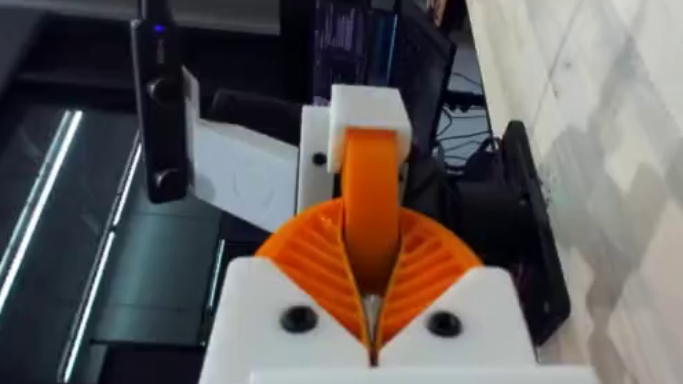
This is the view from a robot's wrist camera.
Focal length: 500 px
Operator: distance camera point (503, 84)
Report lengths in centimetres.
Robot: Approximately 54 cm.
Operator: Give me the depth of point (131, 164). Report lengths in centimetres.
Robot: Approximately 318 cm.
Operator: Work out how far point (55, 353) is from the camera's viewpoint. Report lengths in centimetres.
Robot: Approximately 255 cm.
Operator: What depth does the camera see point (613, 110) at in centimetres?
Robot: Approximately 32 cm.
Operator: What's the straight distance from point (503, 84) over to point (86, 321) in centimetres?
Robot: Approximately 271 cm.
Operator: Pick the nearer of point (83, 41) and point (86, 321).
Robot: Point (86, 321).
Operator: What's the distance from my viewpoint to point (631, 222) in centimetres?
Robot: Approximately 29 cm.
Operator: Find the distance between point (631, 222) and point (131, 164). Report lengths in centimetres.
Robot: Approximately 325 cm.
